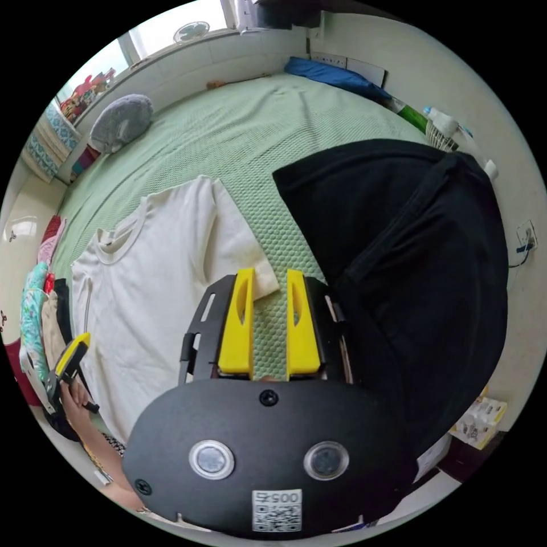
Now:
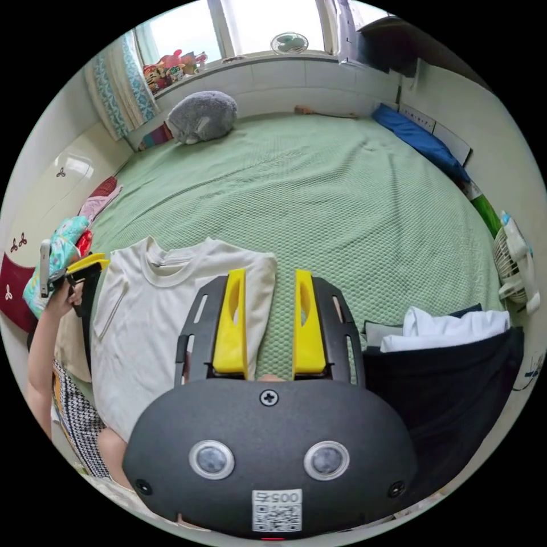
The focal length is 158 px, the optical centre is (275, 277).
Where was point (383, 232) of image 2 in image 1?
[297, 137]
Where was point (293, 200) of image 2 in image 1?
[212, 144]
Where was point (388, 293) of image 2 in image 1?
hidden
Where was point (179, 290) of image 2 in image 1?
[131, 251]
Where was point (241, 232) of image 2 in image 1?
[173, 183]
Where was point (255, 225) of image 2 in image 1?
[183, 173]
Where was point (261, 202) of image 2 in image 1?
[185, 156]
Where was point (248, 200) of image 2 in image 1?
[174, 160]
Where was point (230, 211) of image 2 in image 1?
[160, 174]
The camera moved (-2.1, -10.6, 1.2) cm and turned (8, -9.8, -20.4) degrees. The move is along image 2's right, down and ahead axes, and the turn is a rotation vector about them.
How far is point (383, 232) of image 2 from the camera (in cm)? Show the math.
Match in image 1: (297, 137)
Lens distortion: too large to triangulate
Depth by eye ≈ 21.6 cm
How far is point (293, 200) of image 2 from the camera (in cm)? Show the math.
Match in image 1: (212, 144)
Lens distortion: too large to triangulate
Depth by eye ≈ 26.9 cm
